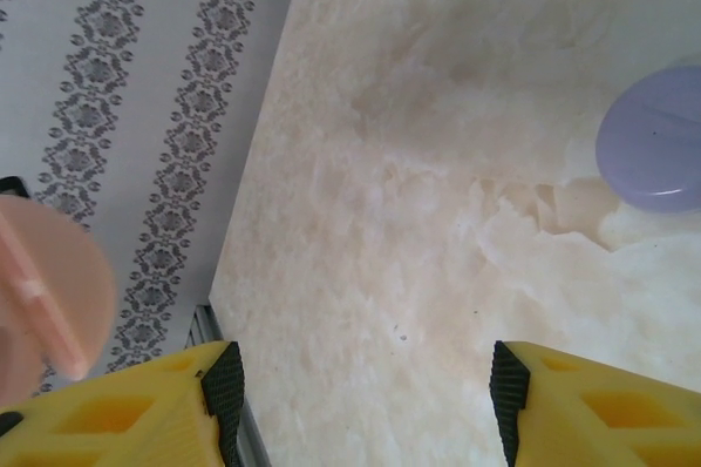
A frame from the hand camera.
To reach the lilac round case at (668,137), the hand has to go right.
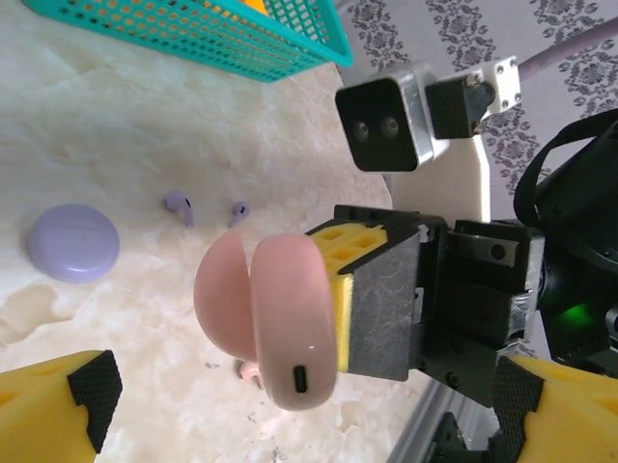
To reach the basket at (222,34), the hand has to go left.
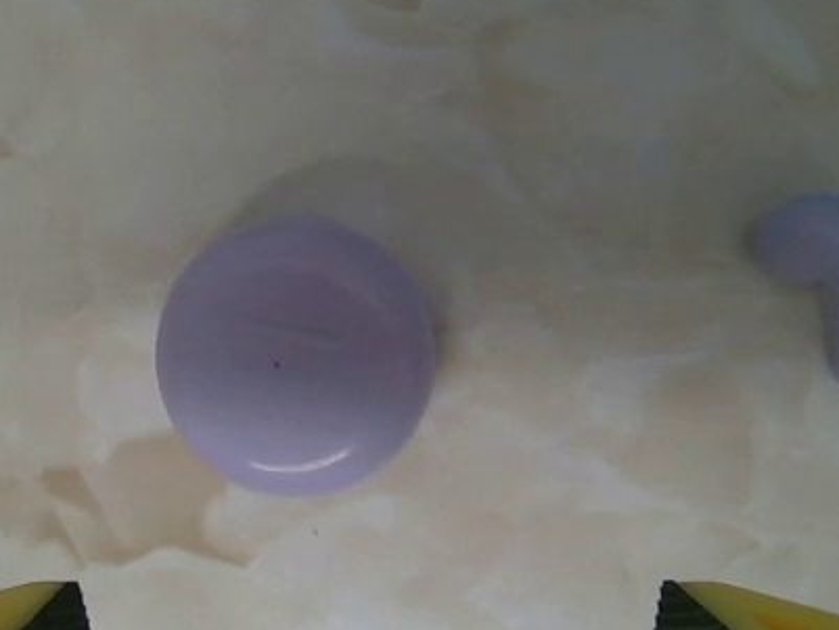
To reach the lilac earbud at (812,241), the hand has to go right.
